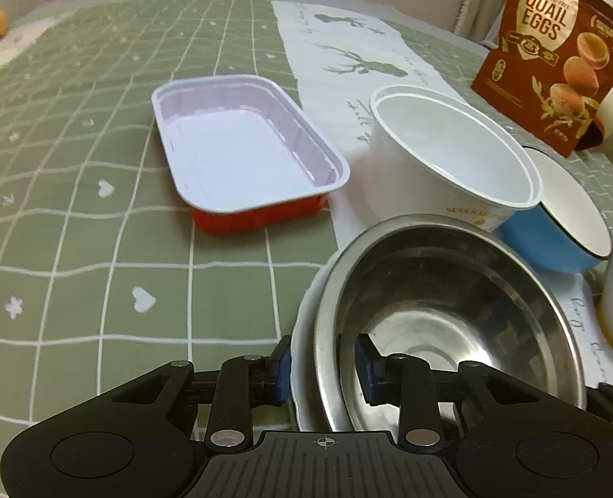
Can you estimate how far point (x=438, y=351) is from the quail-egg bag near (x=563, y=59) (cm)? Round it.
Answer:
61 cm.
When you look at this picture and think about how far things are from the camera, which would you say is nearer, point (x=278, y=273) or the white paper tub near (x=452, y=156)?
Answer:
Point (x=278, y=273).
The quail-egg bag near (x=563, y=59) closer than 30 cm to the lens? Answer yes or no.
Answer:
No.
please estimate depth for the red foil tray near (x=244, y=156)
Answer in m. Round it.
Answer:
0.26 m.
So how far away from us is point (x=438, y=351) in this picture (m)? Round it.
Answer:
0.18 m.
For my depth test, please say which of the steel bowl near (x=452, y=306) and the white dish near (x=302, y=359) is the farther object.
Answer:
The steel bowl.
